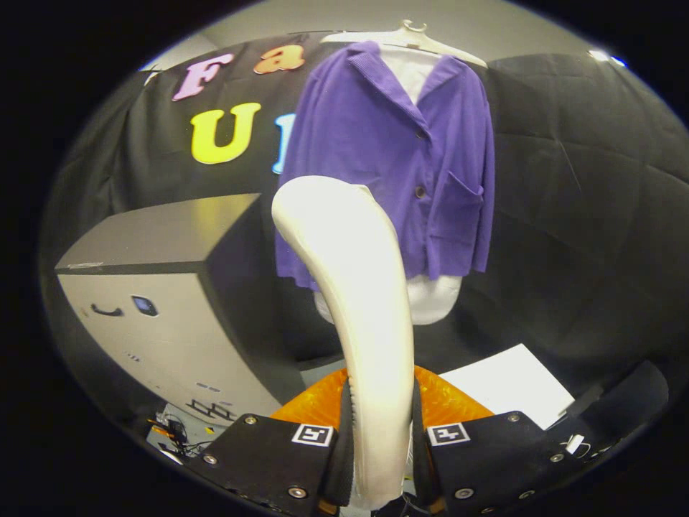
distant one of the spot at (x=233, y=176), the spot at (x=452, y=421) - The spot at (x=233, y=176)
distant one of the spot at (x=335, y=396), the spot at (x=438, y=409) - The spot at (x=335, y=396)
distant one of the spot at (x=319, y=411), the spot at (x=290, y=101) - The spot at (x=290, y=101)
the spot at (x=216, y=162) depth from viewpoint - 0.731 meters
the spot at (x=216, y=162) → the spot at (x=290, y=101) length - 0.372 meters
